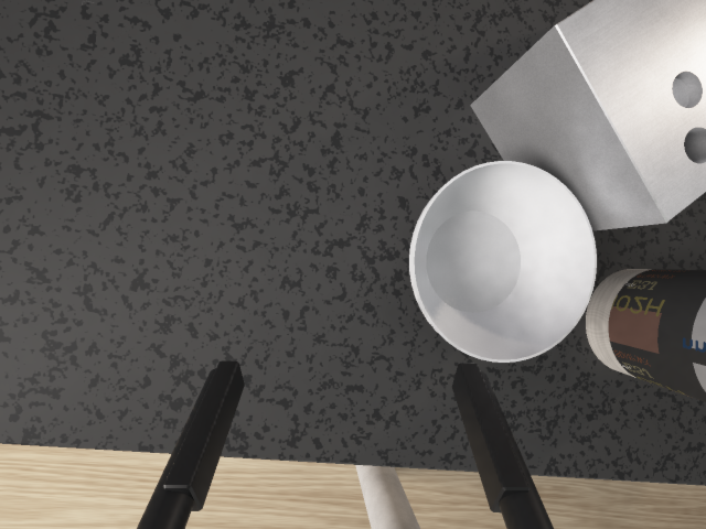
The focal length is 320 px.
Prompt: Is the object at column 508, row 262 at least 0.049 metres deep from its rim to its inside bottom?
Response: No.

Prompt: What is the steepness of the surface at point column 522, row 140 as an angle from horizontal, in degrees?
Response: 90

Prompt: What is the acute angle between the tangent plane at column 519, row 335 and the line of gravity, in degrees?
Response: 29

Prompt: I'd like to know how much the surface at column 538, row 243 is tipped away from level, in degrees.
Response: 50

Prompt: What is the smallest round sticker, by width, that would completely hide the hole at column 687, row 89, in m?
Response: 0.015

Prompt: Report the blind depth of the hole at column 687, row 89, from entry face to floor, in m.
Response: 0.005

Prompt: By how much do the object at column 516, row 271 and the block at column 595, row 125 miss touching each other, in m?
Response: 0.005

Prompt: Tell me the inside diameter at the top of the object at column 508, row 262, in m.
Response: 0.091

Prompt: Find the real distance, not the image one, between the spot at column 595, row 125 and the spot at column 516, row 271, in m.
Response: 0.080

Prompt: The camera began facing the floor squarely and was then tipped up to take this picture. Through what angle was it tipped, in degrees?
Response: 9

